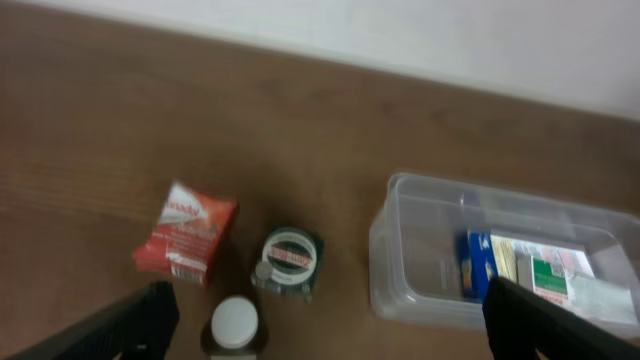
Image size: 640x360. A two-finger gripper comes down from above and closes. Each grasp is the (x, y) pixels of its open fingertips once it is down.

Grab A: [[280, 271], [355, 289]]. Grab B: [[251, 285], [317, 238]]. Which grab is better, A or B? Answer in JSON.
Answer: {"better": "B", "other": "finger_hits_object"}

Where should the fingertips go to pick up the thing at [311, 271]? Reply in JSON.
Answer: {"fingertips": [[251, 252], [325, 273]]}

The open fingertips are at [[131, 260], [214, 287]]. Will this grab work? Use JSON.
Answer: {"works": true}

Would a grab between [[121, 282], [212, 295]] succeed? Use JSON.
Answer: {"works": false, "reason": "slips"}

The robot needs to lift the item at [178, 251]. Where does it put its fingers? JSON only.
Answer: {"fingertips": [[151, 229], [230, 256]]}

